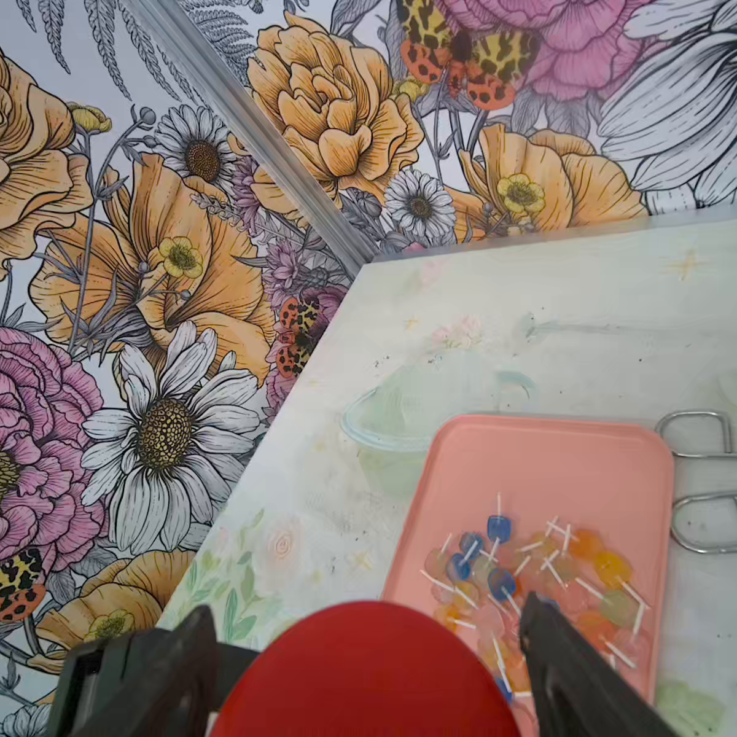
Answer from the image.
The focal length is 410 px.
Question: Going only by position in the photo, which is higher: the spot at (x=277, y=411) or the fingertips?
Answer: the spot at (x=277, y=411)

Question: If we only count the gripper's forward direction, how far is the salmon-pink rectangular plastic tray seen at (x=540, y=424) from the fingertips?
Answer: 28.1 centimetres

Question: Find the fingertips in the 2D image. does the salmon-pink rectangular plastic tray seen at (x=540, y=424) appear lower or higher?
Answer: higher

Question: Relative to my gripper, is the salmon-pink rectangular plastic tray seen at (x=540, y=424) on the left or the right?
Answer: right

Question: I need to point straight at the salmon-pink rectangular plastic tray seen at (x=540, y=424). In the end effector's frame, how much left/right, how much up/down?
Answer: 16.1 centimetres to the right and 12.3 centimetres down

